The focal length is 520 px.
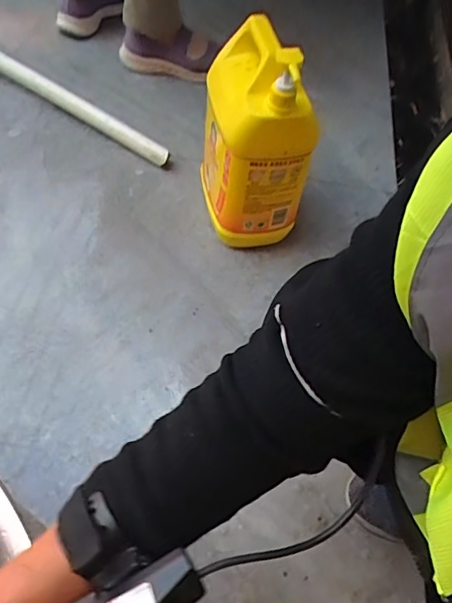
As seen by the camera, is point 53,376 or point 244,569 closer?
point 244,569

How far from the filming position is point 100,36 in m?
1.187

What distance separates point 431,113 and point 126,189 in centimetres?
69.1

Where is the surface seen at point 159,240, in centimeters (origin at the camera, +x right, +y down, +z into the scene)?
(-11.0, -9.9, 85.1)

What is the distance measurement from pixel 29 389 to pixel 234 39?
1.767 feet

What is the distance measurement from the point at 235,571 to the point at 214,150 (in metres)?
0.564

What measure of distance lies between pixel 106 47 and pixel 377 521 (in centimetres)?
111.1

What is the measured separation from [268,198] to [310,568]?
0.482 metres

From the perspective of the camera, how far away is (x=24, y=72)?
41.43 inches

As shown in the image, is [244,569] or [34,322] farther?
[34,322]

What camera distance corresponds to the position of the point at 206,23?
1048 mm

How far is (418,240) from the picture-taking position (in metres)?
0.219

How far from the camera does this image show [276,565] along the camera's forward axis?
23.26 inches

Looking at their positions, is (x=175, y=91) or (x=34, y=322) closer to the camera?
(x=34, y=322)

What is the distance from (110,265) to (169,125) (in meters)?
0.363

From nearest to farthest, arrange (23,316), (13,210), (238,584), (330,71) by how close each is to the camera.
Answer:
(238,584) < (23,316) < (13,210) < (330,71)

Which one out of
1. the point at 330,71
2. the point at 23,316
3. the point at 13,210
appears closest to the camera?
the point at 23,316

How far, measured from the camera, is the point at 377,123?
1209 millimetres

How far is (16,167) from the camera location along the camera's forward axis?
36.05 inches

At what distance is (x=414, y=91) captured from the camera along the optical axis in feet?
3.795

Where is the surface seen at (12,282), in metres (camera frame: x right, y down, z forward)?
(-0.326, -0.029, 0.783)

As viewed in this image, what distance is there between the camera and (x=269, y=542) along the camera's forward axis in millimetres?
600

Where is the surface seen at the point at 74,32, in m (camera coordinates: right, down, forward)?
(-0.341, -0.604, 1.172)
